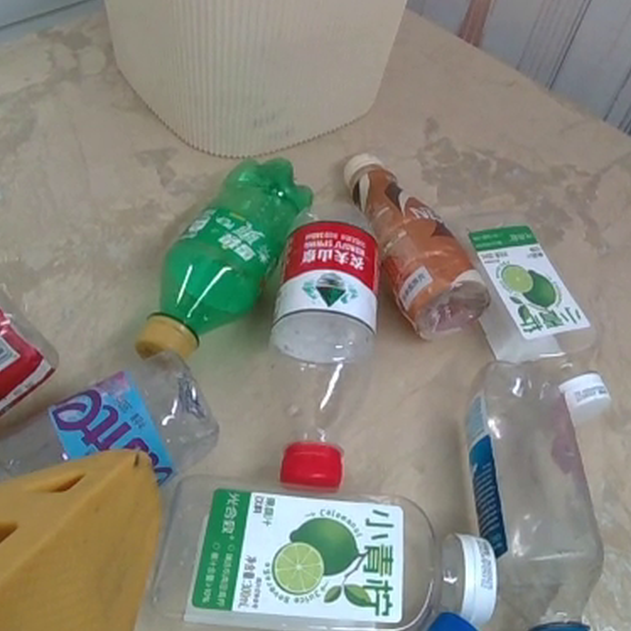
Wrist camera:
Query: If one arm comes in from the left edge of the photo and another from the right, which arm is nearer to the bottle at (220, 262), left or right?
Result: Left
Query: Should the camera swing right or left to bring the bottle at (220, 262) toward the centre of the view?
Result: Left
